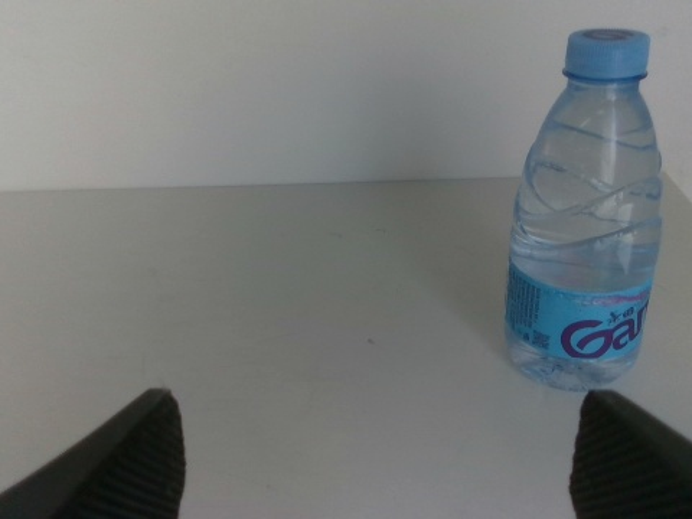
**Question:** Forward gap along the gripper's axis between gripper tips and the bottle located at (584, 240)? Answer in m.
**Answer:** 0.17 m along the approach axis.

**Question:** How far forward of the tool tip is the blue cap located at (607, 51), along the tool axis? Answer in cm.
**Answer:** Roughly 17 cm.

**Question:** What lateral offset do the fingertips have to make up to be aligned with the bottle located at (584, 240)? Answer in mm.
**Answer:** Best guess: 98 mm right.

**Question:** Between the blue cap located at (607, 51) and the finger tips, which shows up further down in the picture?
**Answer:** The finger tips are further down in the picture.

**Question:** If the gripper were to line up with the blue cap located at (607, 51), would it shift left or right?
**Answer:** Right!

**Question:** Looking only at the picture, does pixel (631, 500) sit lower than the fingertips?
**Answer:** Yes.

